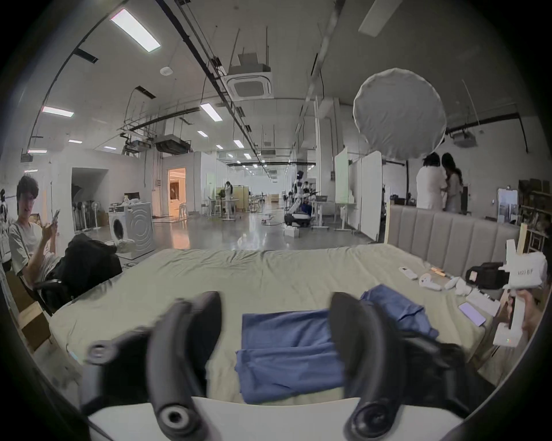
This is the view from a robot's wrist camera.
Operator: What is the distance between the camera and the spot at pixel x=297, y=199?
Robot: 438.2 centimetres
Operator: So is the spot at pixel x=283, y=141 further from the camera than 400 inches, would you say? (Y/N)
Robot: N
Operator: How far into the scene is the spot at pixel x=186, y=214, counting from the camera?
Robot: 648.7 centimetres
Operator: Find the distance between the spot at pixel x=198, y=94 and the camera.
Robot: 449.5 centimetres
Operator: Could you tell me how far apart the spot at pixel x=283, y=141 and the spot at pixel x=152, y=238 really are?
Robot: 765.1 centimetres
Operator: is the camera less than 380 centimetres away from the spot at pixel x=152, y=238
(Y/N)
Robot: Y
